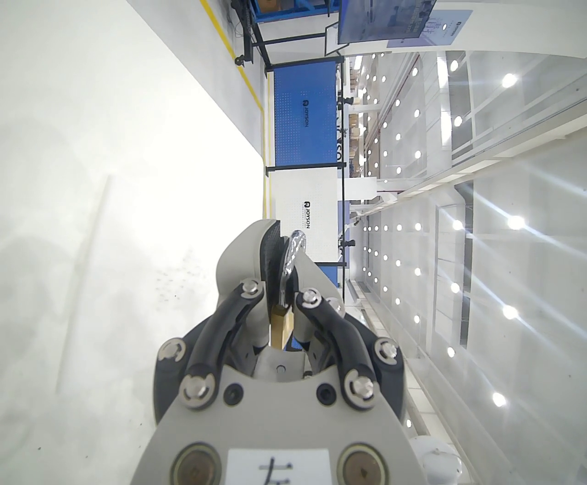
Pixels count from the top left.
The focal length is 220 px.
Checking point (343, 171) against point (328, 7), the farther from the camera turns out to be point (343, 171).
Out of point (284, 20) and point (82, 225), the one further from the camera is point (284, 20).
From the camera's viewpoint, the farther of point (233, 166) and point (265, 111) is point (265, 111).
